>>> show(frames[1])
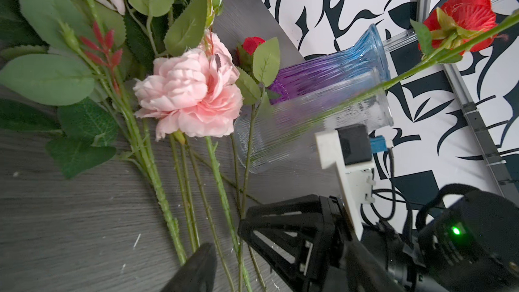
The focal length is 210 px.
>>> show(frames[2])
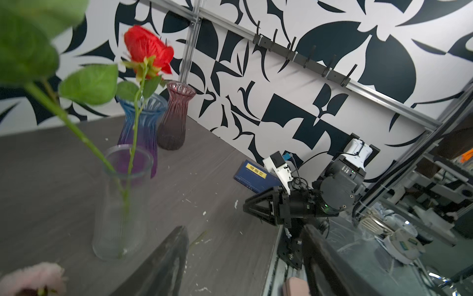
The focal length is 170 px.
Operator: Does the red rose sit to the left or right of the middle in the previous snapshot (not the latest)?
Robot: right
